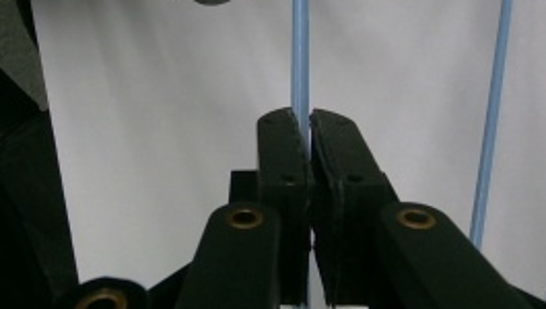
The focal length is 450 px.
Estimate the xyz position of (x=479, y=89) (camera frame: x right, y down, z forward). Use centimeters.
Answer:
(9.3, -3.0, 20.3)

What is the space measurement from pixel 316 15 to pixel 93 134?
136mm

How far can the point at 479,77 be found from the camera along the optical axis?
0.205 m

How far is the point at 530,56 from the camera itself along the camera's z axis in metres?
0.202

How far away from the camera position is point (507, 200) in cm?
18.8

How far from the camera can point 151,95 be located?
240mm

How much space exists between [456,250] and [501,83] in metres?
0.165

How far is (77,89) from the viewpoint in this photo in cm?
25.2

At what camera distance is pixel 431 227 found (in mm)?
69

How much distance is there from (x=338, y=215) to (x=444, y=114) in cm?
14.7

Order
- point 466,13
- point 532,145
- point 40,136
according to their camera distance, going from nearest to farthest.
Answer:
point 532,145 → point 466,13 → point 40,136

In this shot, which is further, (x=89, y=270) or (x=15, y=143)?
(x=15, y=143)

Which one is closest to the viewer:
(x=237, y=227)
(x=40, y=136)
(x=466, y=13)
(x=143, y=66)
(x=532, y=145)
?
(x=237, y=227)

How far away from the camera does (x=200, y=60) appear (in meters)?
0.240

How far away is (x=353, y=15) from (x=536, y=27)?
85 mm

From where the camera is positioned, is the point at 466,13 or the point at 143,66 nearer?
the point at 466,13

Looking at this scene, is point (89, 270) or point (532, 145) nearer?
point (532, 145)

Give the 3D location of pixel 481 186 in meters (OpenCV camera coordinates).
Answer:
(0.087, 0.013, 0.191)

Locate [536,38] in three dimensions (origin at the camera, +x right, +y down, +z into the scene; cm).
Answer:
(12.1, -5.4, 20.4)

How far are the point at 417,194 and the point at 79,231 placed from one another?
16.3 centimetres

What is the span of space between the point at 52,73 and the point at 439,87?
21.6 cm

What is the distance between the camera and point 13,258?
1.029ft

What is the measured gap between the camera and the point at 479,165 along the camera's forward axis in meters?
0.194
